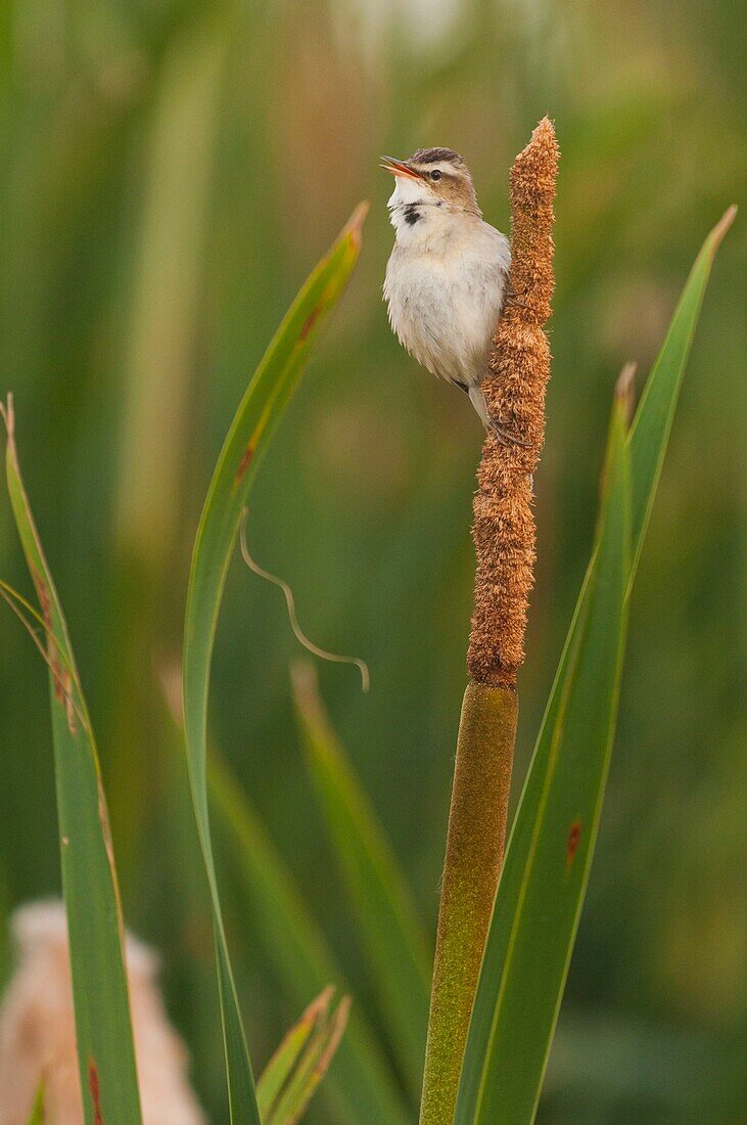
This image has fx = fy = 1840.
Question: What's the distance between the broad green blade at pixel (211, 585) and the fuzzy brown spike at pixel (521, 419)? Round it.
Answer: Straight line: 0.09 m.

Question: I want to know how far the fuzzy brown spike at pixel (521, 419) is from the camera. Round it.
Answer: That's 0.47 m.

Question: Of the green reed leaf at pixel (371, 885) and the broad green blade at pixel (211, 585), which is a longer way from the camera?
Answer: The green reed leaf is the more distant one.

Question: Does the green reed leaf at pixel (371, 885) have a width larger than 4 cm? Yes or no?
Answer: no

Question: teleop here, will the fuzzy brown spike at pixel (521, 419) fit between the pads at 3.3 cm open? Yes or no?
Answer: yes

